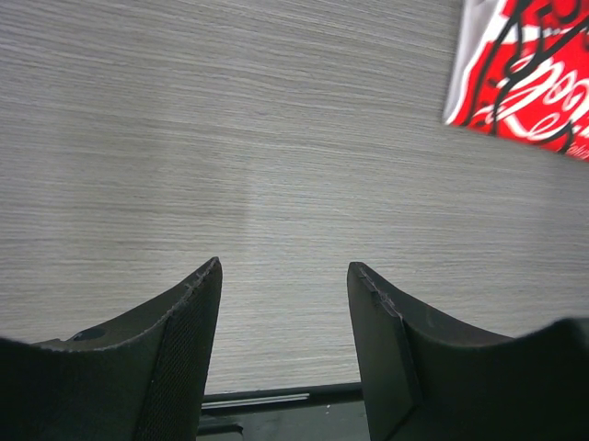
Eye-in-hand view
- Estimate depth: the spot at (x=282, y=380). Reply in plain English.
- Measured from the camera, the spot at (x=282, y=380) is 33.6 centimetres away.
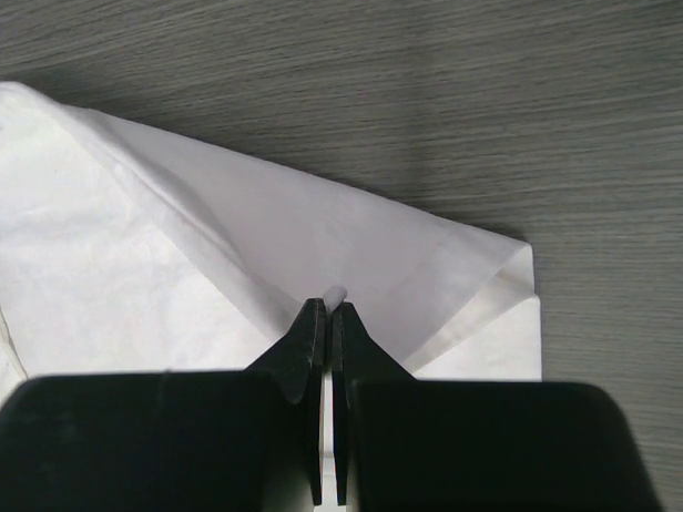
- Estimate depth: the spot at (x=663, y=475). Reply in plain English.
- Measured from the camera, the spot at (x=663, y=475) is 20.3 centimetres away.
